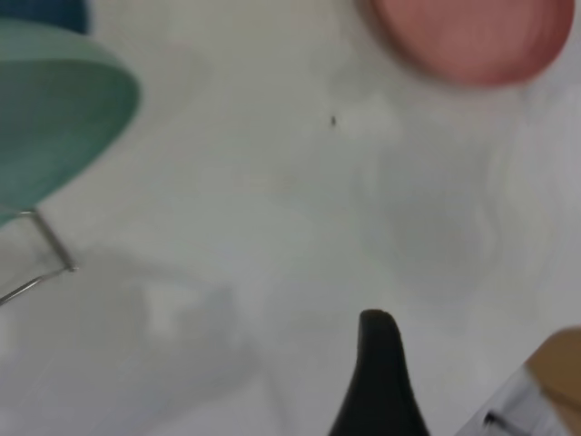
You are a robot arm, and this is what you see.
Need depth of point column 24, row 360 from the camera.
30.5 centimeters from the camera.

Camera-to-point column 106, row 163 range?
Maybe 33.0 centimeters.

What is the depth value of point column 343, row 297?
38.5 centimeters, roughly.

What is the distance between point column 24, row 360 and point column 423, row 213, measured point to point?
Straight line: 27.9 centimeters.

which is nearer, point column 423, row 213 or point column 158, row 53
Point column 158, row 53 is closest.

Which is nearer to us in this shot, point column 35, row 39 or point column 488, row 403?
Going with point column 35, row 39.

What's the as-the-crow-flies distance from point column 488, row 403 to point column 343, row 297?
Looks like 16.0 centimeters.

